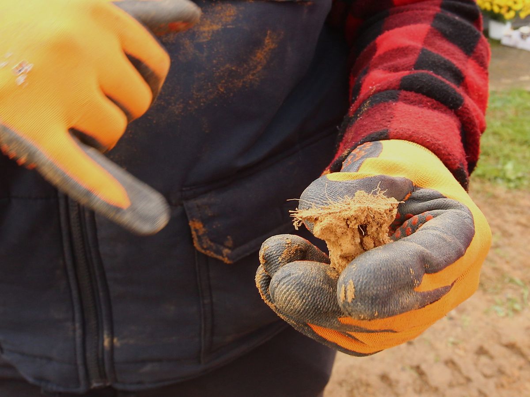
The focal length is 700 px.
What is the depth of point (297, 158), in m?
0.445
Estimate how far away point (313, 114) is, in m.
0.447
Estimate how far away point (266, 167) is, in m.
0.432
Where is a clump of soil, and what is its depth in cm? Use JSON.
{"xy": [350, 224], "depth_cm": 33.1}
